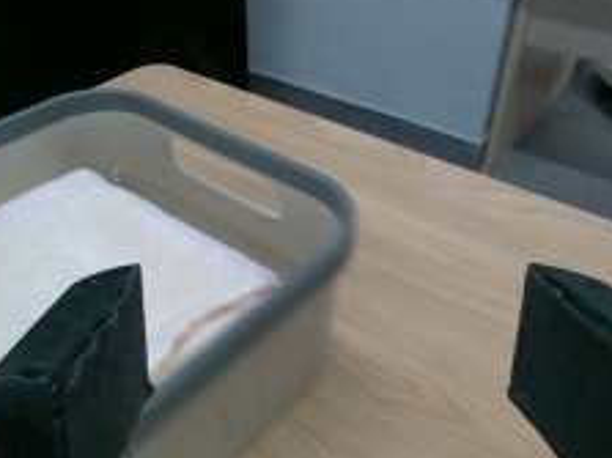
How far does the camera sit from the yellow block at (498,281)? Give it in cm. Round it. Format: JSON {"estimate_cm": null}
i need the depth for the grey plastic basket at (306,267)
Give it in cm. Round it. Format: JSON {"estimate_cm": 22}
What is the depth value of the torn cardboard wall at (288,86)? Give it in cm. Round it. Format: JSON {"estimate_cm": null}
